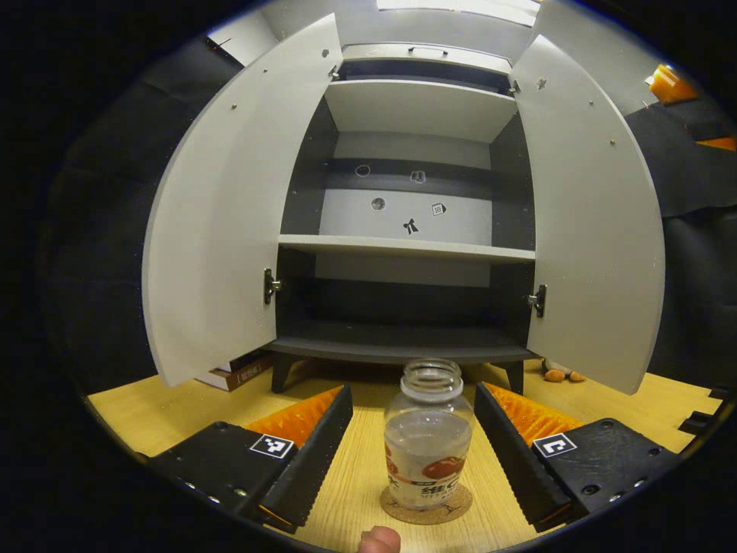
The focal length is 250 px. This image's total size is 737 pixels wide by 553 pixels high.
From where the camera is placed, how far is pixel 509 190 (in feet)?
1.523

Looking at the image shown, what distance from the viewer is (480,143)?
574 millimetres

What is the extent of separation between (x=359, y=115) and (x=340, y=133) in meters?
0.104

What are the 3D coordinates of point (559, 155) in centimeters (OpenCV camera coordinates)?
(29.0, -22.7, 25.7)

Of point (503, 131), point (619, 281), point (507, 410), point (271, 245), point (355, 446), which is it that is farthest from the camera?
point (503, 131)

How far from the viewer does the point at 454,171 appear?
58.7cm

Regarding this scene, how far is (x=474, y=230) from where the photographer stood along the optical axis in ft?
1.941

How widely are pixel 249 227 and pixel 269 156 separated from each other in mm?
125

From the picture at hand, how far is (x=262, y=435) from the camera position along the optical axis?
76 mm

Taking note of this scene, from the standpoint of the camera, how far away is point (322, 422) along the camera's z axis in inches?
3.82

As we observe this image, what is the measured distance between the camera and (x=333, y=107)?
49.1 centimetres

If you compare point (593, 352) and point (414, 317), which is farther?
point (414, 317)

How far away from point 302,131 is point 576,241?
1.656ft

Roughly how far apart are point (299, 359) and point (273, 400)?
108 millimetres

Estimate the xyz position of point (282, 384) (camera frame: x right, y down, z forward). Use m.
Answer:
(-0.169, 0.223, 0.400)

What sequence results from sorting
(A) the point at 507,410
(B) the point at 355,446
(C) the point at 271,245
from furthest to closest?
1. (C) the point at 271,245
2. (B) the point at 355,446
3. (A) the point at 507,410

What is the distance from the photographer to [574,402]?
0.283 metres

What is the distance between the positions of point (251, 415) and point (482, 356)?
1.319 ft

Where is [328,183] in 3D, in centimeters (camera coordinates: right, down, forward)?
(-11.8, -28.3, 62.2)

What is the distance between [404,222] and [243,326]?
46.8 cm

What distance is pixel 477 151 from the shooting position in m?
0.578

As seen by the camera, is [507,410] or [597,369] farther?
[597,369]

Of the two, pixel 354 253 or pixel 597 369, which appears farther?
pixel 354 253
